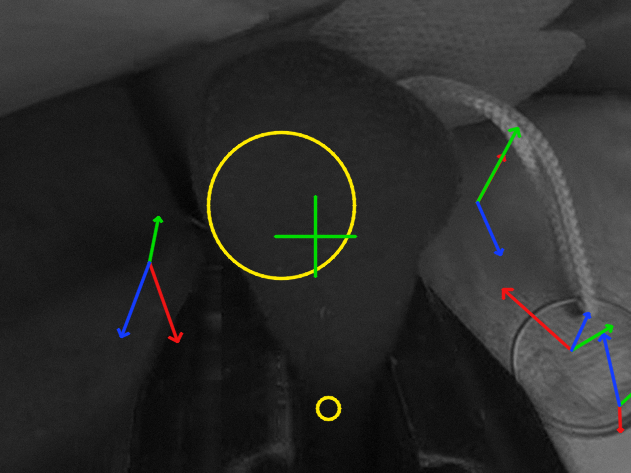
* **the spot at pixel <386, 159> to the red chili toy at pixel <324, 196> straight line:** 7 mm.
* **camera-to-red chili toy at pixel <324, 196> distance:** 69 mm.
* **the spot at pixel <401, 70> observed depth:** 95 mm.
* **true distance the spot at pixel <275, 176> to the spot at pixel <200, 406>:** 22 mm.
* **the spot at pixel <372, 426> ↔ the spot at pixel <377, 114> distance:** 30 mm.
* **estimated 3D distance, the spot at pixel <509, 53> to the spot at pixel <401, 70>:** 15 mm.
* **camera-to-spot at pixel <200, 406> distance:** 66 mm.
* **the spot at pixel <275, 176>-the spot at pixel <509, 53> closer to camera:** The spot at pixel <275, 176>.
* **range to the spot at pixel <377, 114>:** 72 mm.
